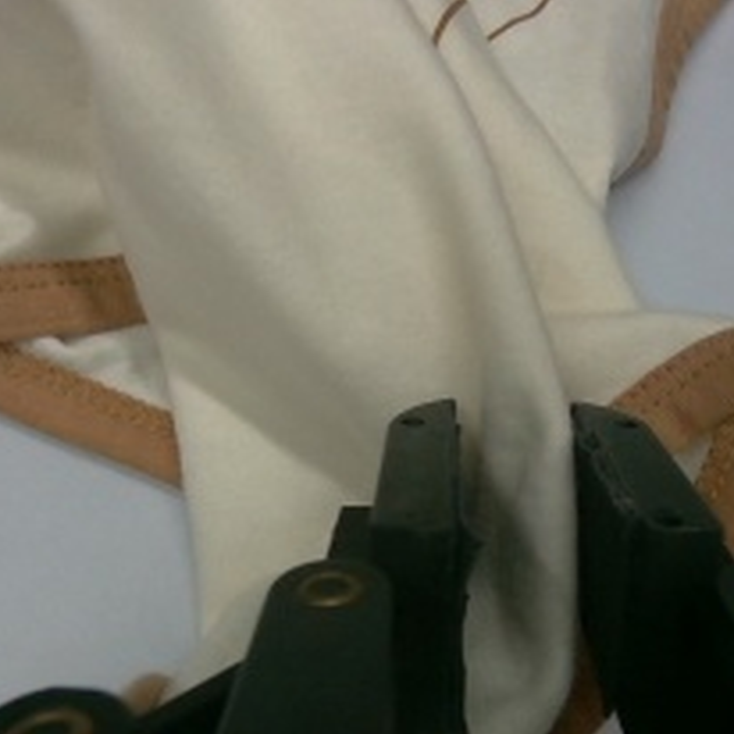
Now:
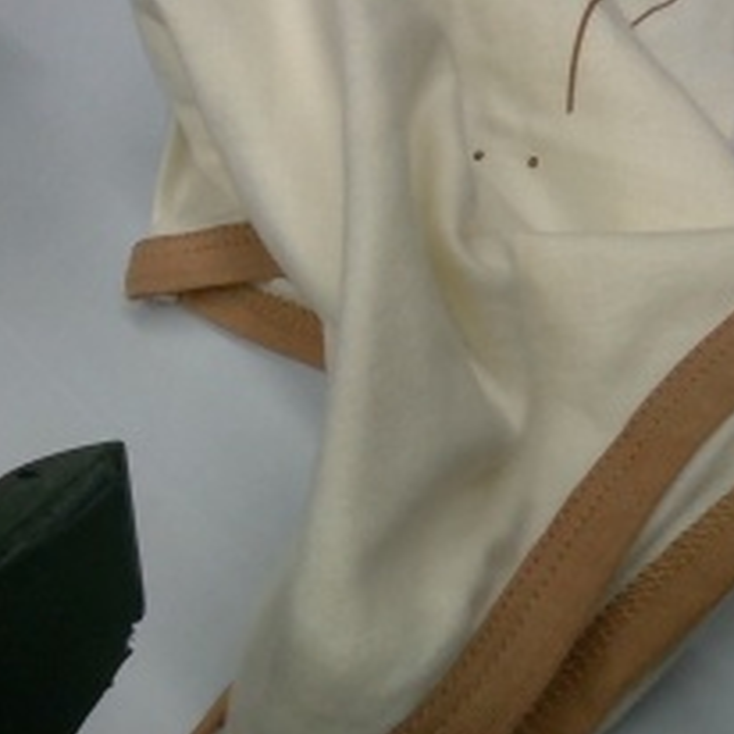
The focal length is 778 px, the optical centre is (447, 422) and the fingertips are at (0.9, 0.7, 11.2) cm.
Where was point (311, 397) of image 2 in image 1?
[103, 499]
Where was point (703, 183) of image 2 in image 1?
[569, 257]
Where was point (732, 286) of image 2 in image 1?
[601, 382]
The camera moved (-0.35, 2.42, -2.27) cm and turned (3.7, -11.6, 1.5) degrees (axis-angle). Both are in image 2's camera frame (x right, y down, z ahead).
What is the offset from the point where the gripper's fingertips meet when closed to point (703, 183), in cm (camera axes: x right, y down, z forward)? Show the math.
In image 1: (569, 257)
Lens distortion: small
Without the rotation = (569, 257) rotated by (-3.7, 11.6, -1.5) degrees = (732, 296)
Shift in y = 296 - 183 = 113 px
Pixels from centre = 296 - 422 = -126 px
Depth = (focal length * move down - pixels from centre * move ahead) / shift = (778 * 2.42 - (-126) * (-2.27)) / 113 = (1882.76 - 286.02) / 113 = 1596.74 / 113 = 14.1 cm
Right of the camera = (x - centre x) * depth / focal length = (703 - 447) * 14.1 / 778 = 4.6 cm
Down from the camera = (y - centre y) * depth / focal length = (183 - 422) * 14.1 / 778 = -4.3 cm
From the fingertips = (right, down, depth) - fingertips = (4.6, -4.3, 14.1) - (0.9, 0.7, 11.2) = (3.7, -5.0, 2.9) cm
Between the fingers? no
